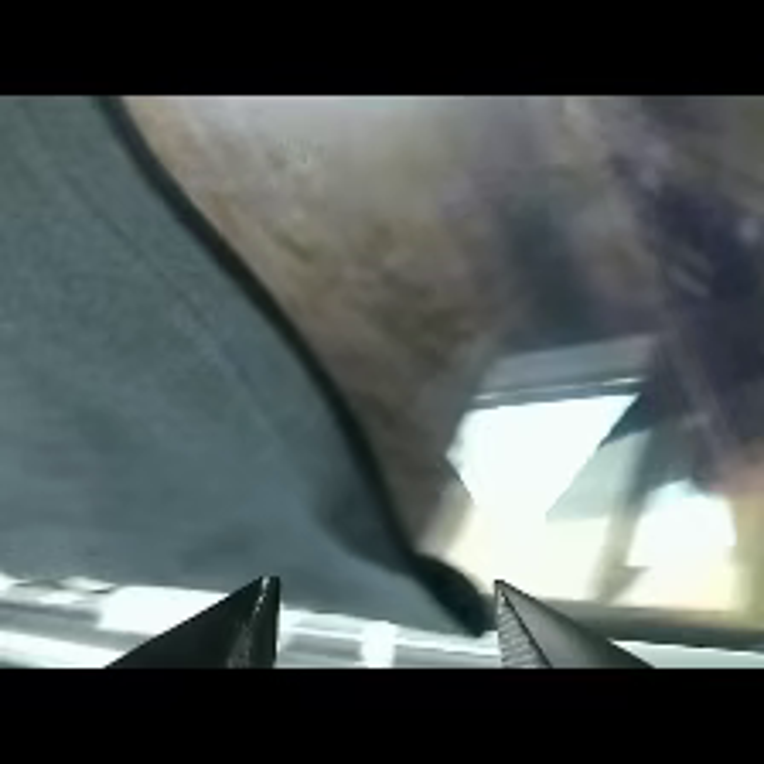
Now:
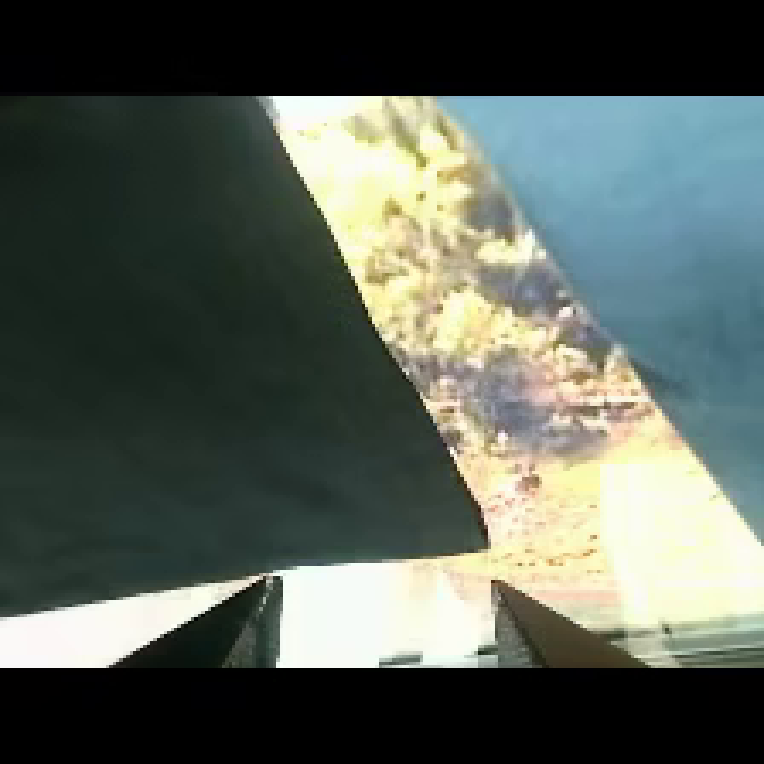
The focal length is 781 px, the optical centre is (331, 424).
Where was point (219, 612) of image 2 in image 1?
on the gripper
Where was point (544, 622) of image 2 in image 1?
on the gripper
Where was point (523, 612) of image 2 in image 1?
on the gripper
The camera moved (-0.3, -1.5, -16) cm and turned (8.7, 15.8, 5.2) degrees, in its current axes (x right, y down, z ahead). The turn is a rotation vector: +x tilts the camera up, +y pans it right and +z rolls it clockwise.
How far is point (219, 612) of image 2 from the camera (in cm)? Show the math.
In image 1: it moves with the camera, so can't triangulate
Depth ≈ 16.9 cm
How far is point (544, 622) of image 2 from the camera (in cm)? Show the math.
In image 1: it moves with the camera, so can't triangulate
Depth ≈ 16.3 cm
